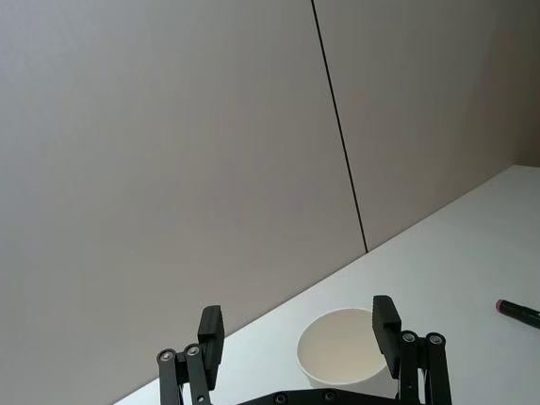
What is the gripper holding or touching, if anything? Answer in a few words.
Nothing clearly held.

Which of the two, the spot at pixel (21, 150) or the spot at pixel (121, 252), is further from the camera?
the spot at pixel (121, 252)

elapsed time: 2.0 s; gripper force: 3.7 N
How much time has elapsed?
The elapsed time is 2.0 s.

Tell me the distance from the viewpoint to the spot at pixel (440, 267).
about 53.5 cm

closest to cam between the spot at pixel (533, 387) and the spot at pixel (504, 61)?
the spot at pixel (533, 387)

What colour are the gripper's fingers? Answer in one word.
Black

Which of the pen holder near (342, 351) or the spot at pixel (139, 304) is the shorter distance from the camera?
the pen holder near (342, 351)

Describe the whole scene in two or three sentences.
A black two-fingered gripper is open above a white tabletop, with a white cup near its right finger. A dark pen or marker with a red end lies at the right edge of the view. Behind the table is a plain greyish-beige wall or panel with a thin dark line running down it.

